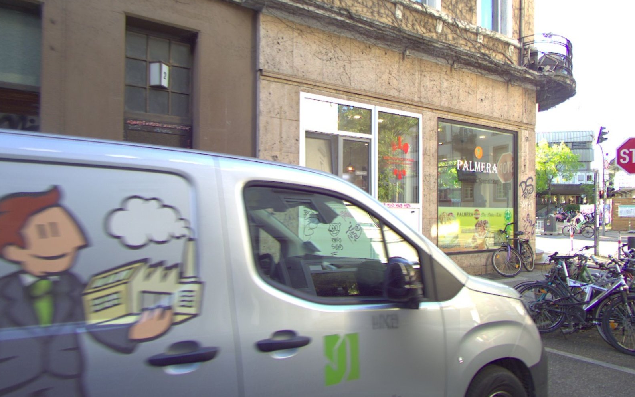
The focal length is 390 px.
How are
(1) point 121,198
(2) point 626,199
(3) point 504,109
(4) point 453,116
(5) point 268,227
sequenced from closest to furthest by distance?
(1) point 121,198
(5) point 268,227
(4) point 453,116
(3) point 504,109
(2) point 626,199

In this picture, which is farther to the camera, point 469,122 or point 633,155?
point 633,155

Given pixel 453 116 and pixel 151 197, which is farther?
pixel 453 116

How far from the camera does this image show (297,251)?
3.39 m

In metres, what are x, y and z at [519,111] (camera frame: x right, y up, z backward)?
(4.96, 2.04, -9.90)

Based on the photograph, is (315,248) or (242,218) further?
(315,248)

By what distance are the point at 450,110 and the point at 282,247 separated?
6.50 meters

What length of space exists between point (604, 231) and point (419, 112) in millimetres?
26573

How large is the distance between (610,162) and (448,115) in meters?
4.52

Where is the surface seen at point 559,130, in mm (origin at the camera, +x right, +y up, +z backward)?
(45729, 12437, -76535)

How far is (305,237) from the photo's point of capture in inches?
135

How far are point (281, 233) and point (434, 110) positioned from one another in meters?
6.11

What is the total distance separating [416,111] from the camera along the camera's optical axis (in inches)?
315

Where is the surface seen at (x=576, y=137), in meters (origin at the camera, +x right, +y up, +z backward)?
(48.35, 10.83, -75.82)

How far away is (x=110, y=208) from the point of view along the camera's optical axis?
1.34 m

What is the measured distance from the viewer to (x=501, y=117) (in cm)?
949

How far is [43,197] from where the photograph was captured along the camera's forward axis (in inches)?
48.0

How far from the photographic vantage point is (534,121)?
1052cm

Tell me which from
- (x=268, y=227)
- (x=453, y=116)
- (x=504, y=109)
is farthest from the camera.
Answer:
(x=504, y=109)

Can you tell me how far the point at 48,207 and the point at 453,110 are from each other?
8476 millimetres

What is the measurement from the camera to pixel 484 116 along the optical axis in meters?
9.18

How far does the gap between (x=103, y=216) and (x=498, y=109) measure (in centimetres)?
980

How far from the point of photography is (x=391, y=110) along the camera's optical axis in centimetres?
761
